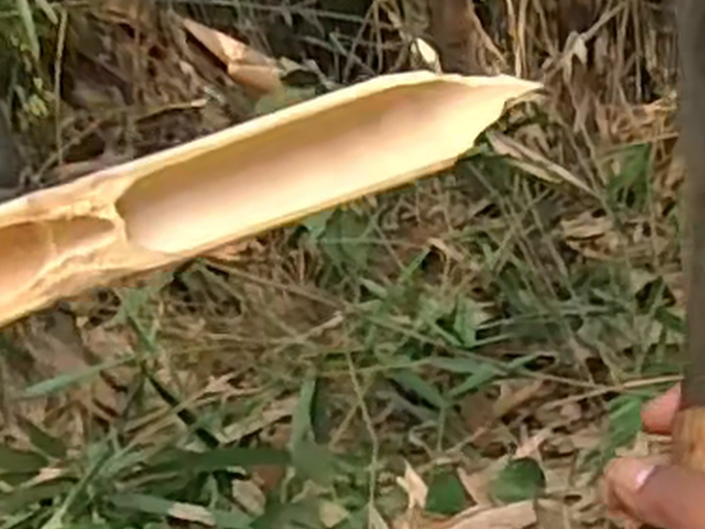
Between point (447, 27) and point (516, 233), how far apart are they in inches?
17.85

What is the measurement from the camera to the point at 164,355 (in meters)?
2.01

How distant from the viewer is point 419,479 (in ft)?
4.23

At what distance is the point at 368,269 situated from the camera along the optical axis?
1910 millimetres

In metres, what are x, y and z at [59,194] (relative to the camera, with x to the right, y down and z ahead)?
(-0.088, -0.022, 0.337)

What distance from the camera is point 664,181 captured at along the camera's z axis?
6.944ft

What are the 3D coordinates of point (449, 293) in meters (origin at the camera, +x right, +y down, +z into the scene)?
(0.166, 0.048, 1.797)

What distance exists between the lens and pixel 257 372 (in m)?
2.03

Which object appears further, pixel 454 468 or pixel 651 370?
pixel 651 370

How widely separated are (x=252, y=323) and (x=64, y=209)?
172.0cm

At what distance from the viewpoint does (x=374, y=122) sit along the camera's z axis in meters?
0.36

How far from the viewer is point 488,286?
176.2cm

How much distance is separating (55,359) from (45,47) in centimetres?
58.8

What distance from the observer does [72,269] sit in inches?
13.36

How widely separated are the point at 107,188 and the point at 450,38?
172.1cm

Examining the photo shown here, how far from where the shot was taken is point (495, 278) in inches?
69.54

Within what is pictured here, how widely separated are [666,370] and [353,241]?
0.61 m

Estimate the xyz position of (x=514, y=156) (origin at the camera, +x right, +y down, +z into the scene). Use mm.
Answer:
(291, -193, 1872)
